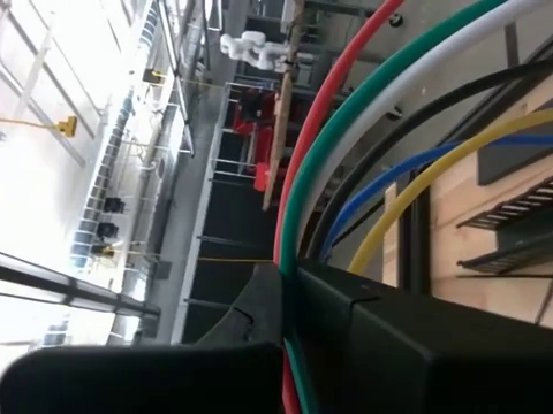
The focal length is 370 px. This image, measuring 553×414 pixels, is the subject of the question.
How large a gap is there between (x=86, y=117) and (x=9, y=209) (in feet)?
4.43

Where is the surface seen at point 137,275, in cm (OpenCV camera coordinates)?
(-167.4, 82.4, 435.0)

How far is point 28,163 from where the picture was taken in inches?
120.43

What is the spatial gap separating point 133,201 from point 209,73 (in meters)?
2.10

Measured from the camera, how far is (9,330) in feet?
10.36

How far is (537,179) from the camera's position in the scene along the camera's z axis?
1.269ft

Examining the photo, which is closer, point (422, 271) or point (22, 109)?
point (422, 271)

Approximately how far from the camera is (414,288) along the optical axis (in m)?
0.57

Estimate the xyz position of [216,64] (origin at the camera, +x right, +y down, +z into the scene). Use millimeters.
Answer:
(-849, -1972, 5111)

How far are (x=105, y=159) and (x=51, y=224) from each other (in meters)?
0.88

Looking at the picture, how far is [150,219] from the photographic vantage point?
4518 millimetres

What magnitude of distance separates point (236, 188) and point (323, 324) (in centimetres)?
444.6

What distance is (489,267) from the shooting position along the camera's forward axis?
0.40 meters

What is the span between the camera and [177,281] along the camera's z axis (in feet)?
14.64

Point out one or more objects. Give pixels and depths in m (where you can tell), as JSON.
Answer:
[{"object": "cables", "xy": [354, 127]}, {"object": "slotted bar", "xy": [548, 213], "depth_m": 0.359}]

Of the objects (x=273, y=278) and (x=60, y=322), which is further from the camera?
(x=60, y=322)

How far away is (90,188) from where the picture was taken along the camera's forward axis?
3684mm

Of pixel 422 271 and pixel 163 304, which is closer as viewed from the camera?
pixel 422 271
